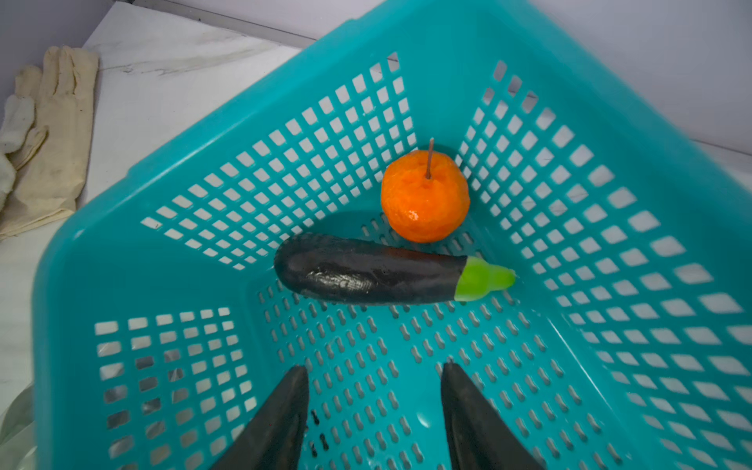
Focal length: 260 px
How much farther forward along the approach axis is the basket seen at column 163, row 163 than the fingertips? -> Around 70 millimetres.
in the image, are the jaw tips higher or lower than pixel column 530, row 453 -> Higher.
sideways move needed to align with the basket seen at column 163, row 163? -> 102 millimetres to the left.
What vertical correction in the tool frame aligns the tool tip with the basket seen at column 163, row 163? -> 55 millimetres up.
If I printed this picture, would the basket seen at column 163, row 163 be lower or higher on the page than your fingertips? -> Higher.
